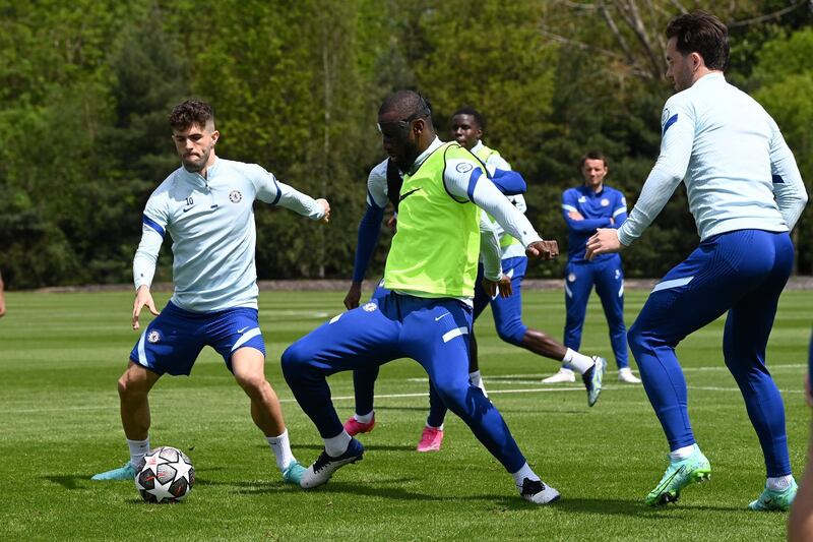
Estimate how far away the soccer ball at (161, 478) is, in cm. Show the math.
Endpoints: (135, 475), (195, 475)
Physical size: about 31.8 cm
Size in pixels = 195 - 135 = 60 px
Focal length: about 2820 px
Distance = focal length * physical size / size in pixels = 2820 * 31.8 / 60 = 1494.6 cm
